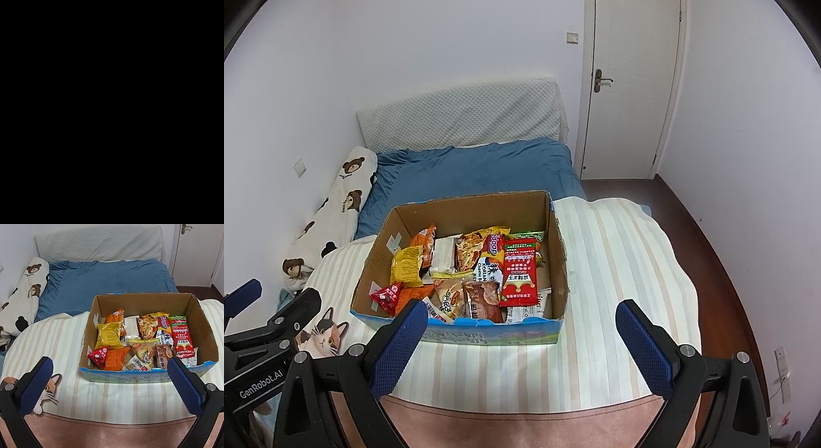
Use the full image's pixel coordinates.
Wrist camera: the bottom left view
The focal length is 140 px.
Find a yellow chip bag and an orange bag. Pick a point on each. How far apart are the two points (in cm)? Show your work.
Yellow chip bag: at (110, 335), depth ≈ 40.0 cm
Orange bag: at (116, 316), depth ≈ 44.8 cm
Difference in the image plane ≈ 5.6 cm
Depth difference = 44.8 - 40.0 = 4.8 cm
Total distance = sqrt(difference in the image plane^2 + depth difference^2) = sqrt(5.6^2 + 4.8^2) = 7.4 cm
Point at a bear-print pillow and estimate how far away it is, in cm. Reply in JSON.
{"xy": [22, 298], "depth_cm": 99.0}
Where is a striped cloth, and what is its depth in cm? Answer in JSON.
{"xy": [54, 339], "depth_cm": 46.0}
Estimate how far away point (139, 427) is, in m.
0.264
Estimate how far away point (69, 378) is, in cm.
36.9
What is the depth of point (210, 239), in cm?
133.8
